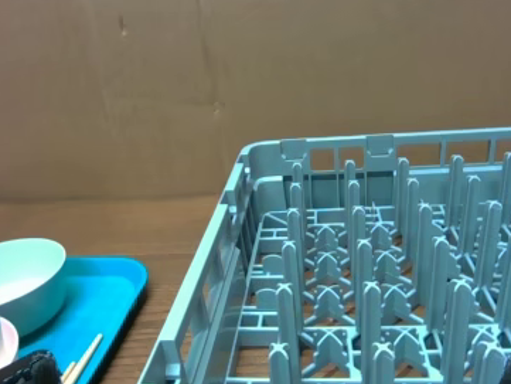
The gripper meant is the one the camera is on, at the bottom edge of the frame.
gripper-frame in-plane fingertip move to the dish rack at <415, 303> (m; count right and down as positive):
+0.115, +0.164
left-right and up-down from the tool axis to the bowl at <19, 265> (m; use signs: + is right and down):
-0.260, +0.171
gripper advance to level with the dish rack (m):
0.248
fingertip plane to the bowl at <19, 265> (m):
0.316
